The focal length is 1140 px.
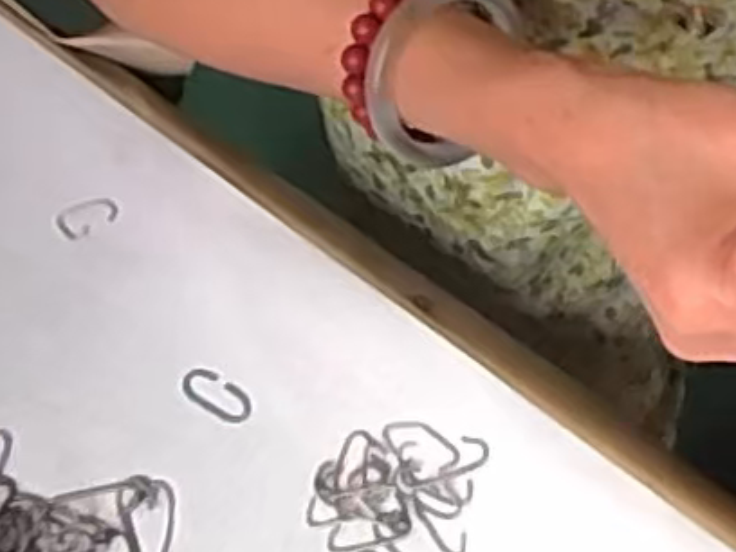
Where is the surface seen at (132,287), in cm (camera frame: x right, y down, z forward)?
(-9.1, 0.4, 47.0)

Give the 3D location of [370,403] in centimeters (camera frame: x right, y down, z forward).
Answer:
(0.2, 4.8, 44.2)

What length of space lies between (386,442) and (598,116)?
18.2cm

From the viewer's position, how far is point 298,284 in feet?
1.48

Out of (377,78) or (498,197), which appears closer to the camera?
(377,78)

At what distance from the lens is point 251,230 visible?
46.1 centimetres

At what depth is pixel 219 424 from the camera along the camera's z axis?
0.46 meters

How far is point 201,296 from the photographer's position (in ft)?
1.52

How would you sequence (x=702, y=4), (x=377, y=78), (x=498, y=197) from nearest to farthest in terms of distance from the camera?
(x=377, y=78), (x=702, y=4), (x=498, y=197)

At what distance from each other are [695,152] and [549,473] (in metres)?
0.18

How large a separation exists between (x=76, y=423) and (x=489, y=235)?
196mm

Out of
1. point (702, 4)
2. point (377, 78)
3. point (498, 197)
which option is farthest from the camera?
point (498, 197)

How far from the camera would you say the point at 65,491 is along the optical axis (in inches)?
17.96

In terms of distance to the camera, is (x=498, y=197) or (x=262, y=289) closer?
(x=262, y=289)

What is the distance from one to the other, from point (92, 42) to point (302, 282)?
143 mm

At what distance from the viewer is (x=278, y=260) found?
1.494ft

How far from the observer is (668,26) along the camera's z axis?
0.45m

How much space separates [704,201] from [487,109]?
82 mm

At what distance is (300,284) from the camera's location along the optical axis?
0.45m

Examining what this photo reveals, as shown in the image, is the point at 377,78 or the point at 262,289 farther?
the point at 262,289

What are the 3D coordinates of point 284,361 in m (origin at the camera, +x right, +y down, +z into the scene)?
(-0.031, 0.032, 0.453)

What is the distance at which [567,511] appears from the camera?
0.42 meters

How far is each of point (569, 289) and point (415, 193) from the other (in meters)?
0.12
